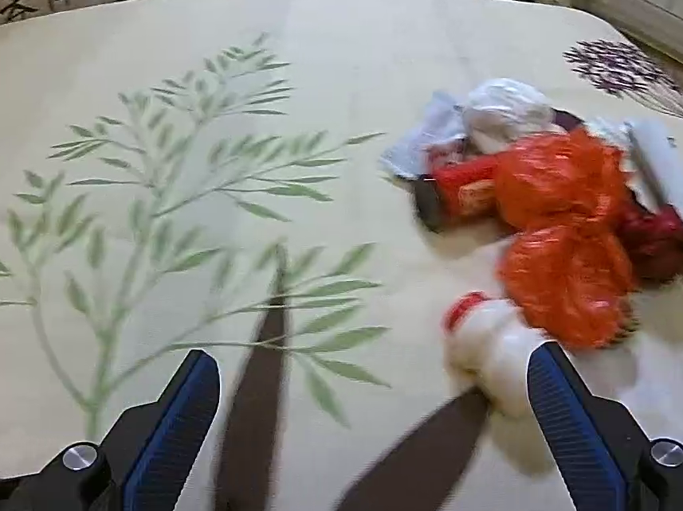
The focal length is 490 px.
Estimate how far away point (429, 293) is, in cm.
17.7
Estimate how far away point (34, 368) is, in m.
0.138
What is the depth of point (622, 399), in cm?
14.9
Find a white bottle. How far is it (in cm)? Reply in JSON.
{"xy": [492, 344], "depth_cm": 13.9}
